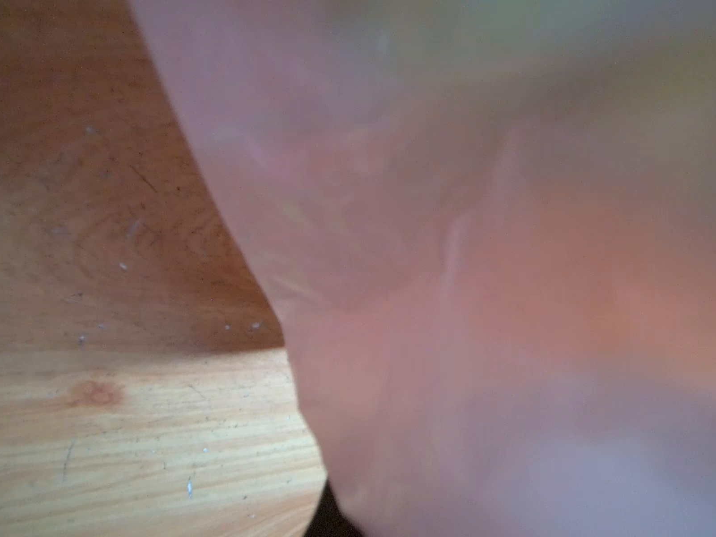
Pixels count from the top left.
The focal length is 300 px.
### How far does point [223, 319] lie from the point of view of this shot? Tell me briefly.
Maybe 108 mm.

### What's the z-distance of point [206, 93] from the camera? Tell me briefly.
83 mm from the camera.

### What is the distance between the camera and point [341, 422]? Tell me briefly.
It's 110 mm away.

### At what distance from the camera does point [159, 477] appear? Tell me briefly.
Somewhere near 127 mm.

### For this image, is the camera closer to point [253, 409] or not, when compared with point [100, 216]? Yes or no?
no

